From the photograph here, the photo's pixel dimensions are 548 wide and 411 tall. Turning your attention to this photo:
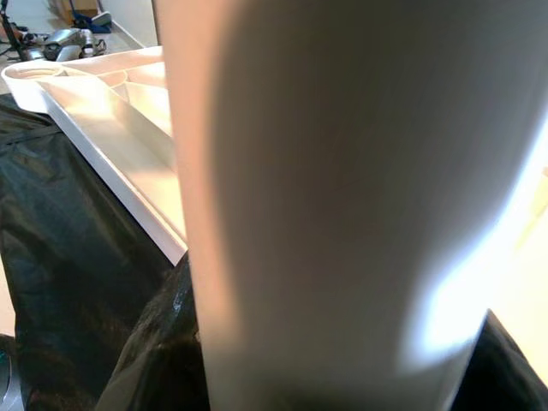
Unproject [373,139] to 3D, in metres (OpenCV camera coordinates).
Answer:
(0.013, -0.008, 0.044)

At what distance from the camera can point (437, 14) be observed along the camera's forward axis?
39 mm

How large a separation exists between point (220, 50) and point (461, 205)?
0.039 meters

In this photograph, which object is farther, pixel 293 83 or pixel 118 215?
pixel 118 215

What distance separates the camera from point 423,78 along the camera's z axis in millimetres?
41

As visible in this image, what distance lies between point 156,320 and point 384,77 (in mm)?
54

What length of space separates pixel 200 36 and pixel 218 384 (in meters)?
0.057

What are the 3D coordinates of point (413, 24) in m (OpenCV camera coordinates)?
(0.016, -0.020, 0.039)

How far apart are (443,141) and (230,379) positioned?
0.051 m

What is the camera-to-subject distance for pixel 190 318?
0.200 feet

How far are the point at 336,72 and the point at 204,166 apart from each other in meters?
0.024

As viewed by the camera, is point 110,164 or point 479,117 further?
point 110,164

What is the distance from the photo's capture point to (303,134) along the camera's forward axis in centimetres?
4.5

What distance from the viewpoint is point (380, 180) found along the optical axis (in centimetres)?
4.6

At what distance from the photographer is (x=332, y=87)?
0.138 feet

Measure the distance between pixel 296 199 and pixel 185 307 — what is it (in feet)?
0.101

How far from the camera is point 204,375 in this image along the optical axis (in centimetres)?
6.3

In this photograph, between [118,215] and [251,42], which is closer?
[251,42]

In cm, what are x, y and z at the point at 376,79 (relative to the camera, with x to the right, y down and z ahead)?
(1.2, -1.5, 4.1)

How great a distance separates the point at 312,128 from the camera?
4.4 cm

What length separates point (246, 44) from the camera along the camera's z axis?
0.043 metres
